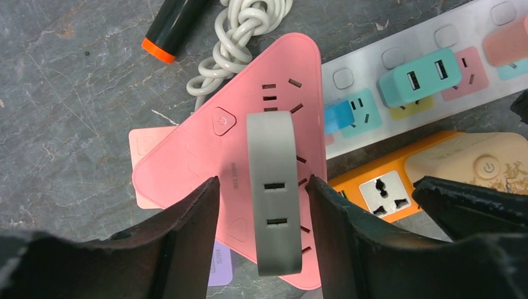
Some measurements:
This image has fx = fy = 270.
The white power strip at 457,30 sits 8 inches from the gripper's fingertips.
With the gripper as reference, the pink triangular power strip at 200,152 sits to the left.
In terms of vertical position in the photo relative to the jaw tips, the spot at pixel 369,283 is further down.
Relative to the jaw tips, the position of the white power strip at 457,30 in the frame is higher.
